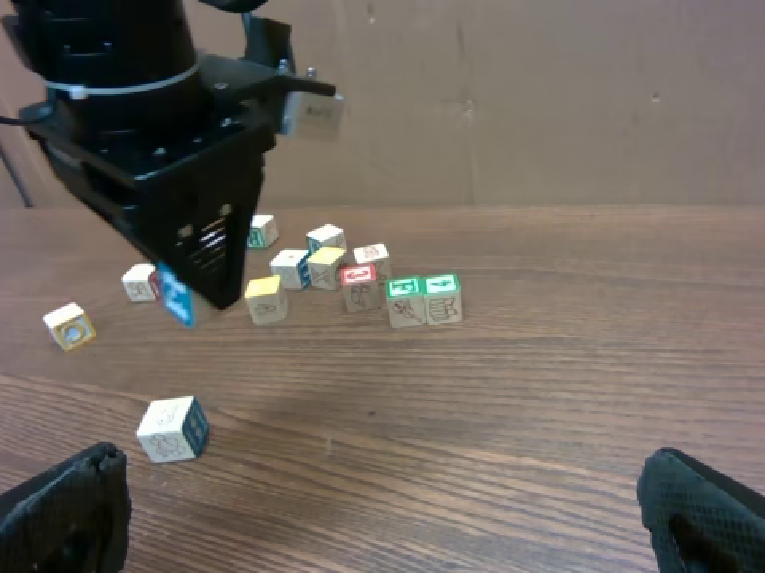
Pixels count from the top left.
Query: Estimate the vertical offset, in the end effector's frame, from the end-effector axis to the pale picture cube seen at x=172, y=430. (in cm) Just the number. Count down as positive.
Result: 14.8
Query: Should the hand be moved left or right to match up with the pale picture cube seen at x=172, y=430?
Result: left
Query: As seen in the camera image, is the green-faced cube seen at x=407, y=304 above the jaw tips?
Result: yes
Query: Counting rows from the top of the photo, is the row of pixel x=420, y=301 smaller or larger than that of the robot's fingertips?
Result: smaller
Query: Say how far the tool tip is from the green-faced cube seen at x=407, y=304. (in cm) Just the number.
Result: 33.2
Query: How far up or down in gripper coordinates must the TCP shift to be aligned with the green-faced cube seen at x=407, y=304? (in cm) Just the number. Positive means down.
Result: 12.1
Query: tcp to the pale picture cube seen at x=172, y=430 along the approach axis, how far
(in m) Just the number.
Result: 0.185
